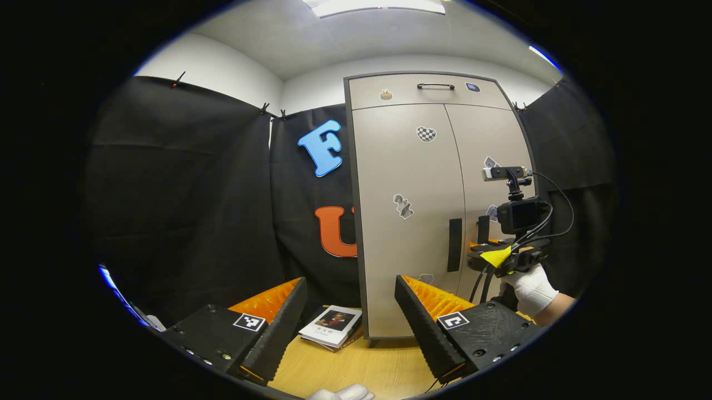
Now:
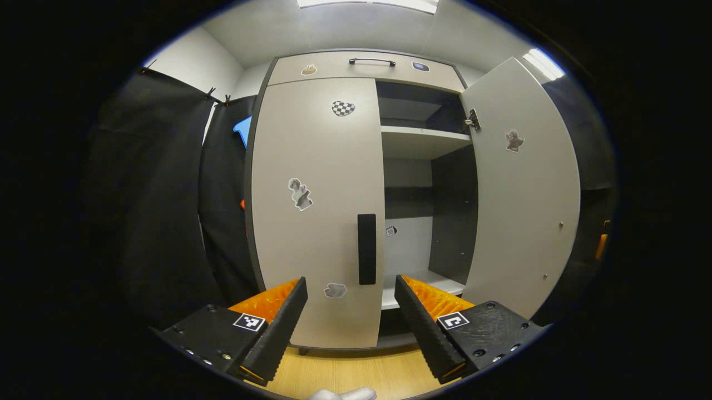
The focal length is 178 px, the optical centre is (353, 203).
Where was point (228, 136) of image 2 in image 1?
[293, 150]
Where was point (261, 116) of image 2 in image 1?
[357, 141]
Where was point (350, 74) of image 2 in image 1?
[422, 100]
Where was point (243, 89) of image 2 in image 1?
[292, 102]
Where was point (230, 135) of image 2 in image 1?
[295, 149]
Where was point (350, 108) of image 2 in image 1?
[432, 133]
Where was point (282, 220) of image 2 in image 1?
[389, 227]
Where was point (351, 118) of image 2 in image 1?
[435, 142]
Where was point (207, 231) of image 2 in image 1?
[280, 238]
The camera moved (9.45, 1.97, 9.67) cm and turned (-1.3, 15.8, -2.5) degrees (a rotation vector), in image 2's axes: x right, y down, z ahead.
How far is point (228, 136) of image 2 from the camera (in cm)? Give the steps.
Match in image 1: (293, 150)
Lens distortion: too large to triangulate
Depth by eye ≈ 71.1 cm
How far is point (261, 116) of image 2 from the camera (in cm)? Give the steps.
Match in image 1: (357, 141)
Lens distortion: too large to triangulate
Depth by eye ≈ 28.5 cm
